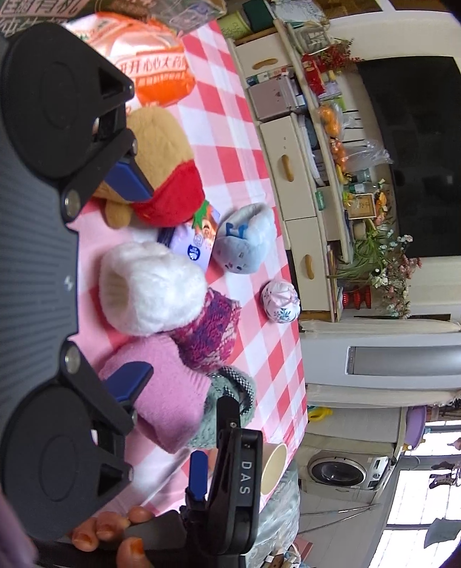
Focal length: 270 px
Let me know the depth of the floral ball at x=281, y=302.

Approx. 13.9 inches

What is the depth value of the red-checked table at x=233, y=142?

Approx. 13.3 inches

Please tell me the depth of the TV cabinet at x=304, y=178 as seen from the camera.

Approx. 44.4 inches

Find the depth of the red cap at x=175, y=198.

Approx. 6.8 inches

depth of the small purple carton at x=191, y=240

Approx. 8.8 inches

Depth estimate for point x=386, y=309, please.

Approx. 50.3 inches

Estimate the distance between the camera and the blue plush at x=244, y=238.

Approx. 10.3 inches

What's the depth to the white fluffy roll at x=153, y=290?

Approx. 5.7 inches

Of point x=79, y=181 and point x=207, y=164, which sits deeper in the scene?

Point x=207, y=164

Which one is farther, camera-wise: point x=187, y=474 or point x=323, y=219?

Point x=323, y=219

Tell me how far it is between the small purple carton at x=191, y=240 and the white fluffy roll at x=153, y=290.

Approx. 3.6 inches

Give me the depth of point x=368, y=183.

Approx. 45.0 inches

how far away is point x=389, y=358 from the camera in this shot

Approx. 43.4 inches

